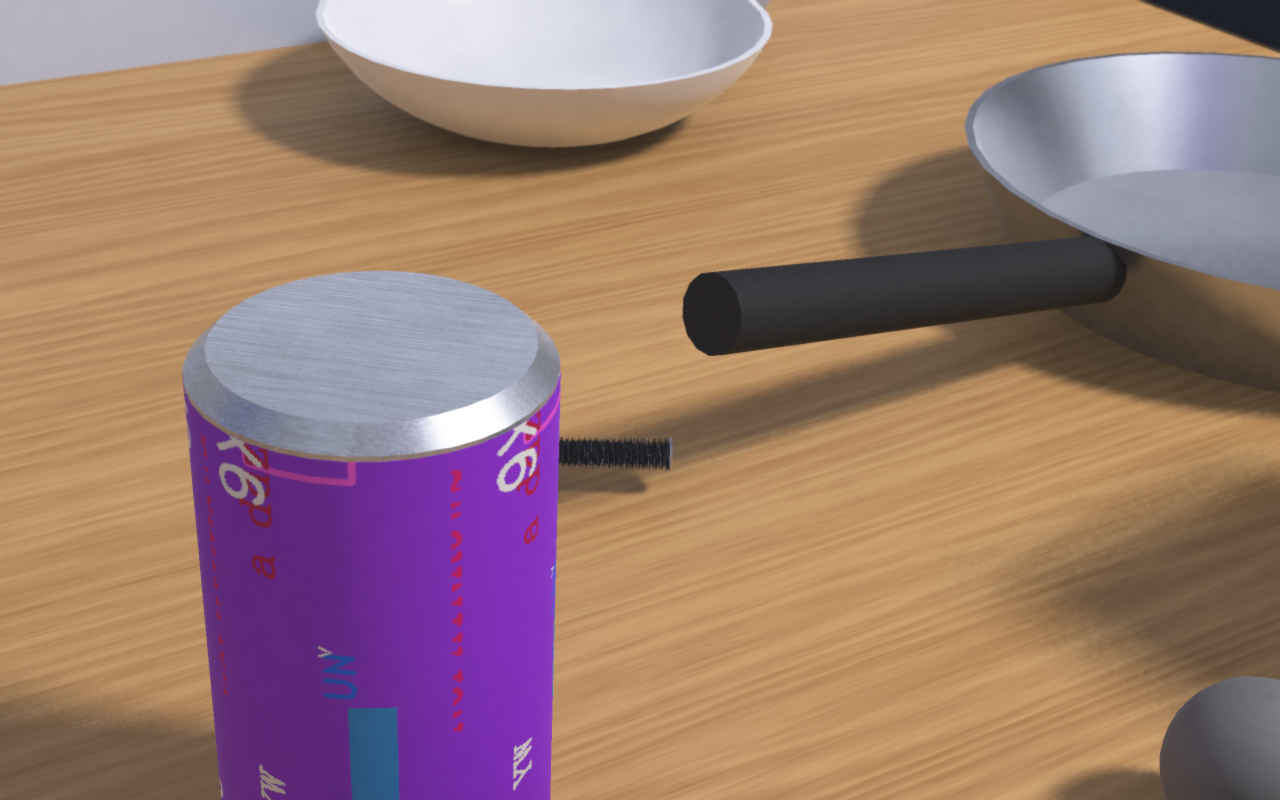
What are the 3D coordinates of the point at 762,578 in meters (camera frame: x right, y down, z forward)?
(0.032, 0.047, 0.470)

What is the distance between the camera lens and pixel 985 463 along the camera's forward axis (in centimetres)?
52.7

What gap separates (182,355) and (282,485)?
286 millimetres

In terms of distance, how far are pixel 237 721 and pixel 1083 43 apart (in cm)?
67.9

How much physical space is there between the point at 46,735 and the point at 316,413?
15.7 centimetres

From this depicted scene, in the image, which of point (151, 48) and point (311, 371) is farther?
point (151, 48)

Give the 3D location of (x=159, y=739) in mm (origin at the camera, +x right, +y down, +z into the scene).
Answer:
(-109, 77, 404)

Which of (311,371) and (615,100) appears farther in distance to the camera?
(615,100)

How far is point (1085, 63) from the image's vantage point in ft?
2.365

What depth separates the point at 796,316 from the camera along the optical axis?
0.464m

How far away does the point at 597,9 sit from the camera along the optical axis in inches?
32.55

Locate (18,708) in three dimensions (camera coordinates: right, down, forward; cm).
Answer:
(-14.3, 7.1, 41.1)

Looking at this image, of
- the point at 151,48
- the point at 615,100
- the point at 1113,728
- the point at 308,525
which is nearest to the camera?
the point at 308,525

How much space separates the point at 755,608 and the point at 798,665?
0.082 ft

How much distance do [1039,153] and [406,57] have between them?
0.278 metres

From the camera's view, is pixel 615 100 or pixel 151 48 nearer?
pixel 615 100

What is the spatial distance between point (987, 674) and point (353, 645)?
0.190 m

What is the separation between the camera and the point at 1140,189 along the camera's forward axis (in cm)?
71.1

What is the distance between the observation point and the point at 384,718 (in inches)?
12.35

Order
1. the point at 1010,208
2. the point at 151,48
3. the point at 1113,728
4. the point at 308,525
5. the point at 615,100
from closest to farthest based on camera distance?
the point at 308,525, the point at 1113,728, the point at 1010,208, the point at 615,100, the point at 151,48

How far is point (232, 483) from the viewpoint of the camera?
0.979 feet

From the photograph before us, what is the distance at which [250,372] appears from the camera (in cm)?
30.2

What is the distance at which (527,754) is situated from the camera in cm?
33.9
